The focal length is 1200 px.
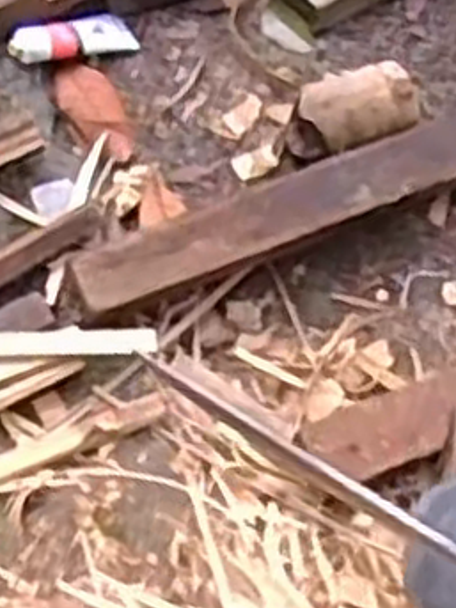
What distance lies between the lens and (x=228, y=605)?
3.097ft

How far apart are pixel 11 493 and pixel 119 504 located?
0.088m

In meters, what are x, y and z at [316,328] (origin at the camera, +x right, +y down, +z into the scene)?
(0.078, 0.021, 1.091)

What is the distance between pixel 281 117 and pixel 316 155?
0.066m

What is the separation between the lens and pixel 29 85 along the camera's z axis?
1.134 m

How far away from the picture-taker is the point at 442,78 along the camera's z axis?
3.988 ft

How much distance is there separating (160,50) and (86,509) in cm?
47.7

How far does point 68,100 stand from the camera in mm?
1158

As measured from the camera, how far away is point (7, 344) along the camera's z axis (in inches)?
39.67

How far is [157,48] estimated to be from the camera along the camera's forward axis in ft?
3.957

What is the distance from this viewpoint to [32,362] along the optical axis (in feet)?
3.294

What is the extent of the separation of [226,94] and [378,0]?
200 mm

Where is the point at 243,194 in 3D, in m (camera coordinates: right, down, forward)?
(0.015, -0.099, 1.088)

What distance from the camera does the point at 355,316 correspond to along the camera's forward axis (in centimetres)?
110.1

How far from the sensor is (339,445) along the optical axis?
3.313 ft

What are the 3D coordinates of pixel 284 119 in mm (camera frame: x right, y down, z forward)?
(56, -180, 1171)

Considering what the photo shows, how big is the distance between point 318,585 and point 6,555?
24.4 centimetres
